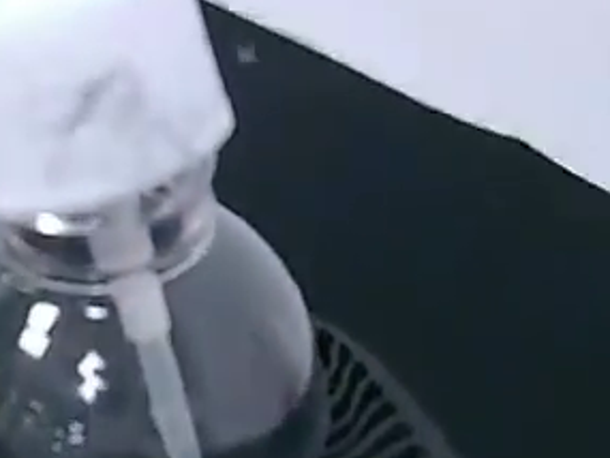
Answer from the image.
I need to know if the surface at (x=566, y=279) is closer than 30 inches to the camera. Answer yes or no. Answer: Yes.
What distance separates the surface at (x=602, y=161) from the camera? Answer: 15.5 inches.
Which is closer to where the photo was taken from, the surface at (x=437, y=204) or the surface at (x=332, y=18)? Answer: The surface at (x=437, y=204).
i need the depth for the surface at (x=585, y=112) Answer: 15.3 inches.
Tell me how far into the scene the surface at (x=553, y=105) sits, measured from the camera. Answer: 15.5 inches.
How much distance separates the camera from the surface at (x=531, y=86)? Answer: 15.6 inches.
